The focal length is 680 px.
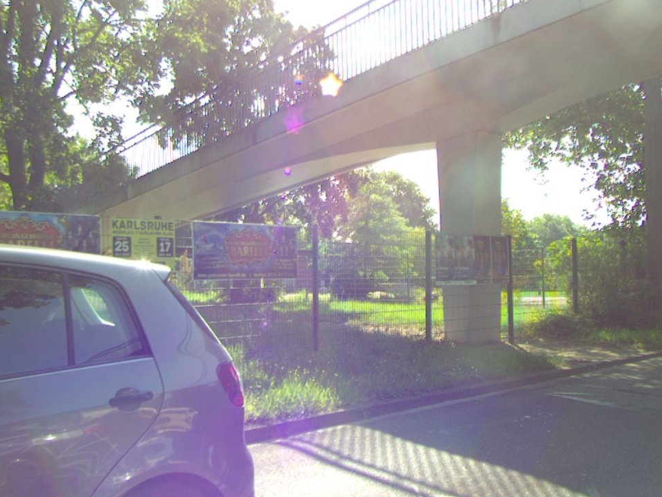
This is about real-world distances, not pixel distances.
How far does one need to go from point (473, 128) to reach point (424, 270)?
3.32 meters

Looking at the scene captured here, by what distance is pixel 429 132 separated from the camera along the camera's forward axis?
13.6m

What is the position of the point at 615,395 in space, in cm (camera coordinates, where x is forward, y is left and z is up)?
(817, -327, -164)

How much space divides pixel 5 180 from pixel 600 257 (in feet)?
44.7

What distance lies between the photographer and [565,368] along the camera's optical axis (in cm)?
968

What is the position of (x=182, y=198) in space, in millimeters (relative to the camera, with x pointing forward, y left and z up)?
(19386, 4282, 1384)

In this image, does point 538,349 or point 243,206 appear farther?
point 243,206

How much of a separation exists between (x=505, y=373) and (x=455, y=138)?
18.4ft

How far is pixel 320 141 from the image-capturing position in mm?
15069

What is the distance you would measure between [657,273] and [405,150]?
5999 millimetres

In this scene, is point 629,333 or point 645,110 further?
point 645,110

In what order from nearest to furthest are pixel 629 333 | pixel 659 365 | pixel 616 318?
pixel 659 365 < pixel 629 333 < pixel 616 318

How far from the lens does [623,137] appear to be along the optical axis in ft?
55.2

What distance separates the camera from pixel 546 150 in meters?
22.0

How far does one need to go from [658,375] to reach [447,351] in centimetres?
274

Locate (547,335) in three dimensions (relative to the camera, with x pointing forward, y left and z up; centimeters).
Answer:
(1364, -417, -163)

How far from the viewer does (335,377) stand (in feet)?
25.3

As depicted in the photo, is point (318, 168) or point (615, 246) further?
point (318, 168)

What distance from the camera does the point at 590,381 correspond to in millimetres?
9074

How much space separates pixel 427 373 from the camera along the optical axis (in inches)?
325

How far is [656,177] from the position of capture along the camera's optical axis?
611 inches

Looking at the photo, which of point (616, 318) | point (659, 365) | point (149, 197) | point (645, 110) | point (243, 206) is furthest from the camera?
point (243, 206)

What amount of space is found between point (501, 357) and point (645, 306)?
679cm
